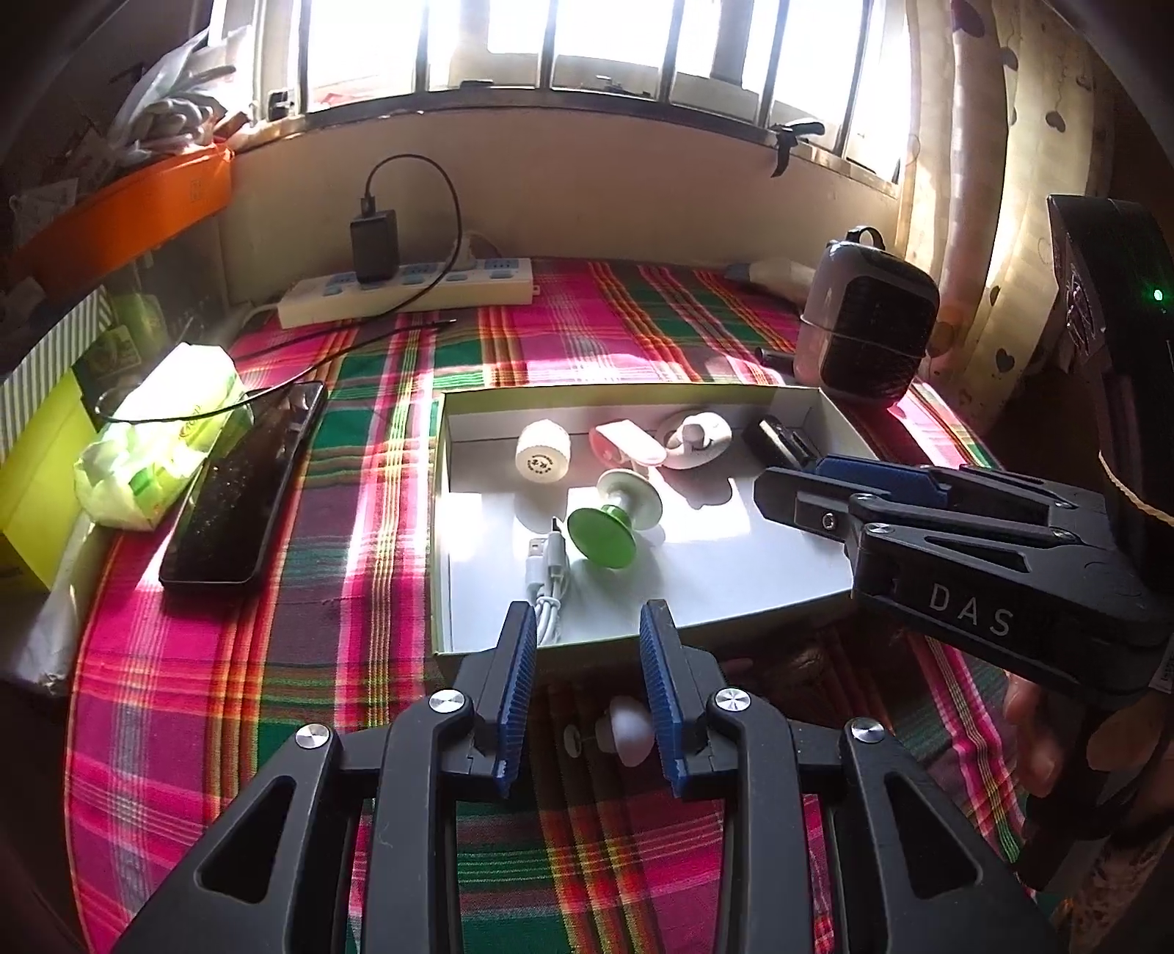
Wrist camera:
The breadth of the white roll at (x=544, y=445) is about 1 in.
Between the power strip and the dark phone, the lens is nearest to the dark phone.
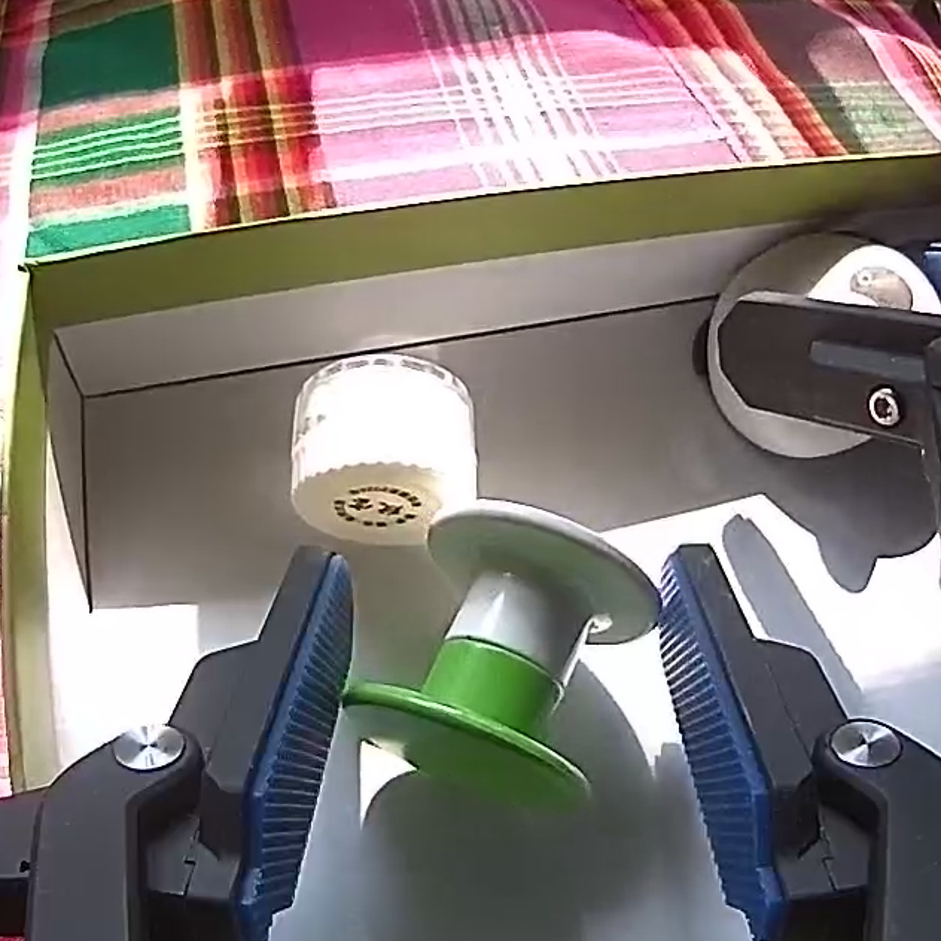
The breadth of the small white roll at (x=383, y=450) is about 1 in.
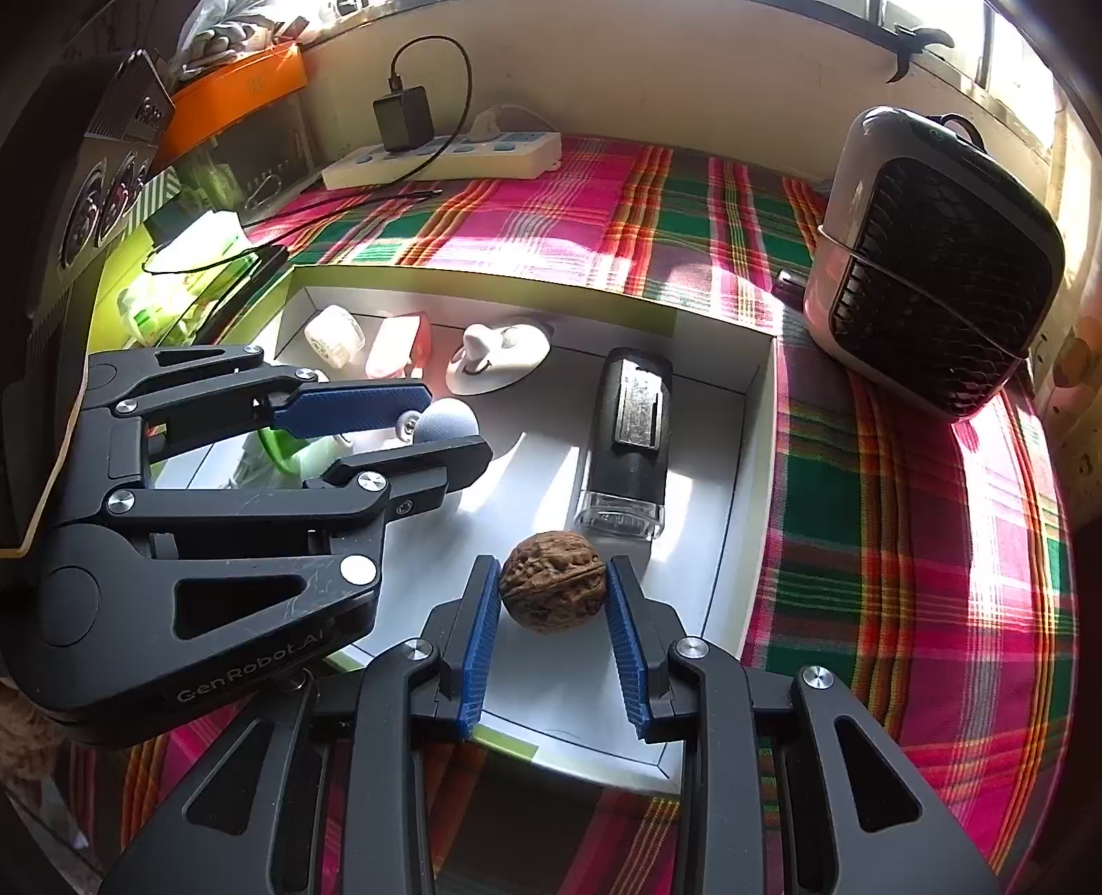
The breadth of the walnut is about 1 in.
